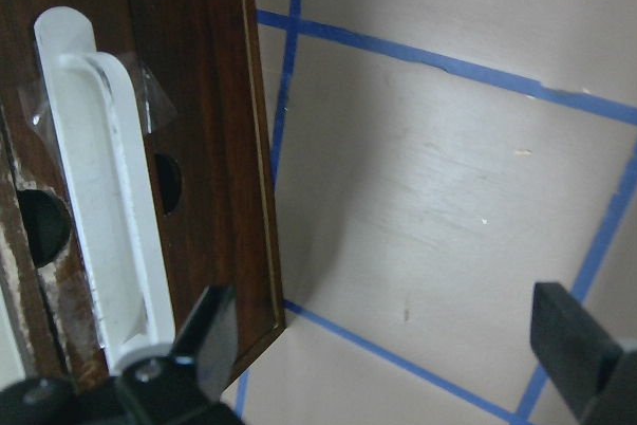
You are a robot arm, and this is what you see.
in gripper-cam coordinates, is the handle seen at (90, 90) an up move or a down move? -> Up, in the image.
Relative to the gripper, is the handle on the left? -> Yes
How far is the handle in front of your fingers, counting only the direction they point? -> The handle is 9.3 cm ahead.
